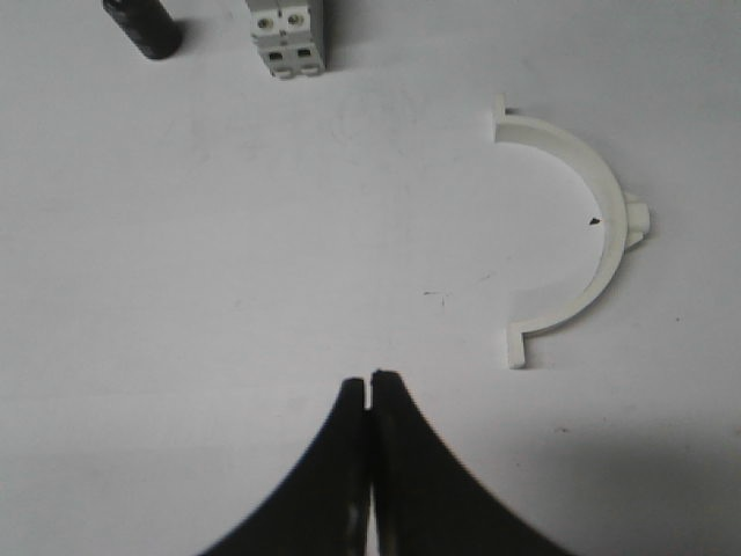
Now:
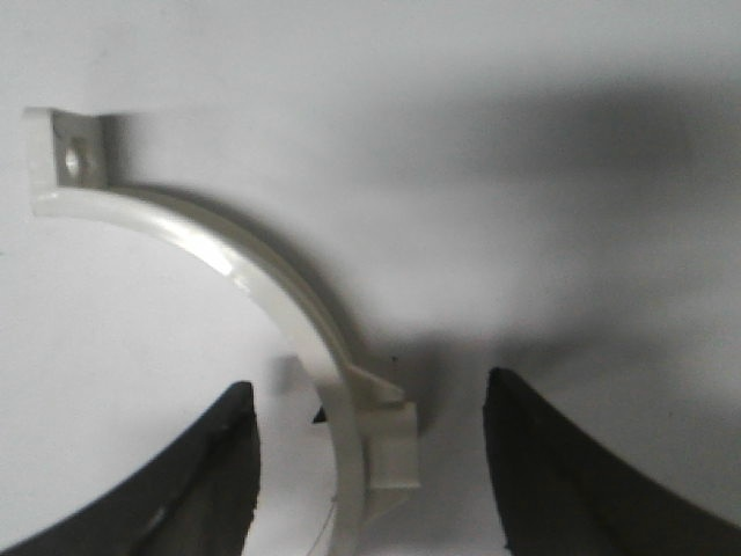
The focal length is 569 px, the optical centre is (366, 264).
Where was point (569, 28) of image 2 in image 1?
[692, 74]
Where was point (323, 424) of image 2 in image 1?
[596, 224]
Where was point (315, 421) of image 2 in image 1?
[591, 223]
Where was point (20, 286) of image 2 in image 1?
[459, 168]
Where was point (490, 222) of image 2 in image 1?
[667, 143]
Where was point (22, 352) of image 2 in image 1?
[457, 194]
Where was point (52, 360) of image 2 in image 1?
[470, 197]
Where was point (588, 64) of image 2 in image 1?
[702, 86]
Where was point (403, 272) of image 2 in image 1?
[629, 162]
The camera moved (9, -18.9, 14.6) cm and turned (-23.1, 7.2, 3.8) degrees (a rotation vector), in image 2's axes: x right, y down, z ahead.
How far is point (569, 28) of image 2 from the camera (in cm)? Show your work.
Match in image 1: (692, 74)
Lens distortion: small
Corrected for the turn = (692, 74) rotated by (23.1, -7.2, -3.8) degrees = (649, -239)
Shift in y = -239 − 28 = -267 px
Pixels from centre = -239 − 264 = -503 px
Depth = (focal length × move down − pixels from centre × move ahead) ÷ shift = (569 × (-18.9) − (-503) × 14.6) ÷ (-267) = (-10754.1 − (-7343.8)) ÷ (-267) = -3410.3 ÷ (-267) = 12.8 cm
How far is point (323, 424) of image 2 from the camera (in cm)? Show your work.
Match in image 1: (596, 224)
Lens distortion: small
Corrected for the turn = (596, 224) rotated by (23.1, -7.2, -3.8) degrees = (527, -35)
Shift in y = -35 − 424 = -459 px
Pixels from centre = -35 − 264 = -299 px
Depth = (focal length × move down − pixels from centre × move ahead) ÷ shift = (569 × (-18.9) − (-299) × 14.6) ÷ (-459) = (-10754.1 − (-4365.4)) ÷ (-459) = -6388.7 ÷ (-459) = 13.9 cm
